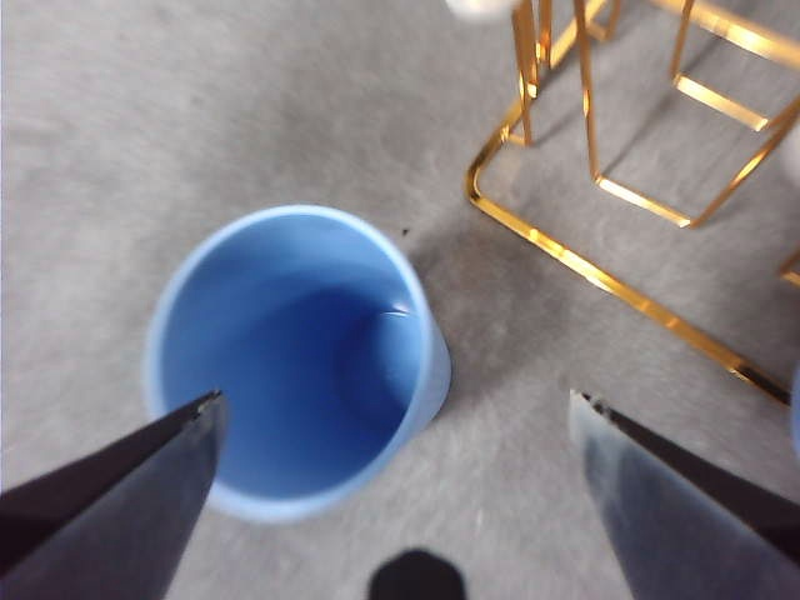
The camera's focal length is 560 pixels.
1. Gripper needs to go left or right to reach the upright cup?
left
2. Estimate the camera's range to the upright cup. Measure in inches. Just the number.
8.7
